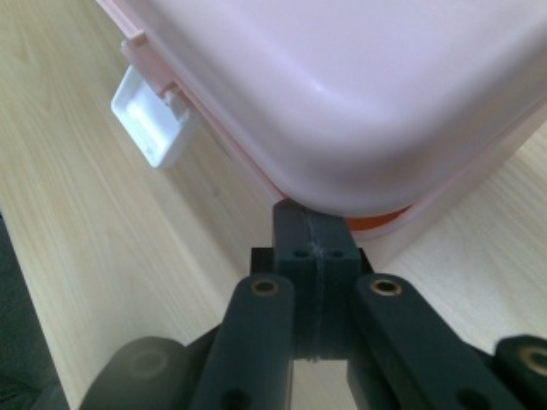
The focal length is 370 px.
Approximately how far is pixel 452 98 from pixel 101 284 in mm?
247

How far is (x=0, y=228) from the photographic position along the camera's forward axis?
385 millimetres

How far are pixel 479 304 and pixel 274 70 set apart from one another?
0.191 meters

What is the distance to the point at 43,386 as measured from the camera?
0.347m

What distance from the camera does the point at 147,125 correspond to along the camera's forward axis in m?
0.174

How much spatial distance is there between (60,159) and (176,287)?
154 mm

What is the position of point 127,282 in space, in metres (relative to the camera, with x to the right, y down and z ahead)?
(-0.099, 0.053, 0.251)

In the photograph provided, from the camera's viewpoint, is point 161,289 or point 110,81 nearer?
point 161,289

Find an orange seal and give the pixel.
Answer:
(373,224)

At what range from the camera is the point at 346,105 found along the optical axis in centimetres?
7.8

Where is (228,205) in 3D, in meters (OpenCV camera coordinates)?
(-0.031, 0.001, 0.257)

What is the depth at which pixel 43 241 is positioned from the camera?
276 millimetres

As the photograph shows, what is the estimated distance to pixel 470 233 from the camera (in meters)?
0.222

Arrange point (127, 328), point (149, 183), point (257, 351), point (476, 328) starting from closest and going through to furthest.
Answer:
point (257, 351)
point (476, 328)
point (127, 328)
point (149, 183)

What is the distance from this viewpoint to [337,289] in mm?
82

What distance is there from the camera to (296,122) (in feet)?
0.266

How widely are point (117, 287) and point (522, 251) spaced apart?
254 mm

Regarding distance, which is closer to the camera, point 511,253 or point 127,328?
point 511,253
